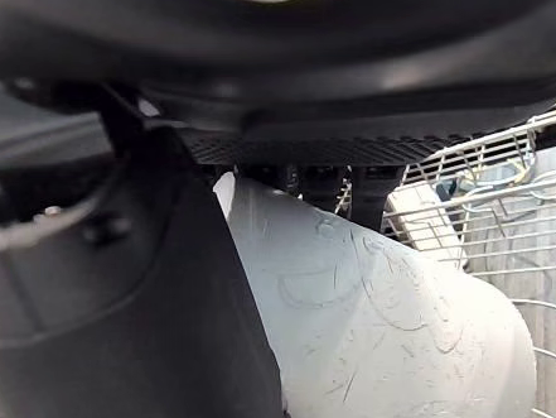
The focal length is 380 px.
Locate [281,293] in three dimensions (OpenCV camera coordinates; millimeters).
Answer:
(1, 21, 94)

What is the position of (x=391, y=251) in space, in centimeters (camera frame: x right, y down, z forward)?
(3.4, 1.3, 11.1)

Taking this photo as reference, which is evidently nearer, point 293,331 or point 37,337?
point 37,337

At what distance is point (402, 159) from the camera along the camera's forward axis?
0.296 ft

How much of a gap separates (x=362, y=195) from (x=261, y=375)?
0.241 feet

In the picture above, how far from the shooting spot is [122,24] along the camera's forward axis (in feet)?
0.152

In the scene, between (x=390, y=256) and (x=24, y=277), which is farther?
(x=390, y=256)

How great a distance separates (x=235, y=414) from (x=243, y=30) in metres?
0.059

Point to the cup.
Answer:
(402, 342)

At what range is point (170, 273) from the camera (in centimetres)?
5.5

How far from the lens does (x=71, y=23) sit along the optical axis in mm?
46

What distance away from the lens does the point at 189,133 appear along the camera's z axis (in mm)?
68

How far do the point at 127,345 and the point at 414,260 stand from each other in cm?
8.6

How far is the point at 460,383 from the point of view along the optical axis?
10.4 centimetres

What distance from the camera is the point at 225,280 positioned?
0.215 feet

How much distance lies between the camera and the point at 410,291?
0.106 meters

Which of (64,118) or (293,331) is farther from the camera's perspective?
(293,331)
